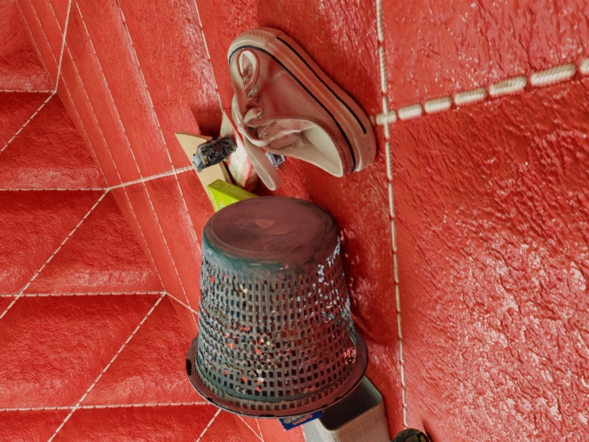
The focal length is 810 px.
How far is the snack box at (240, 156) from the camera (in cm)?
110.4
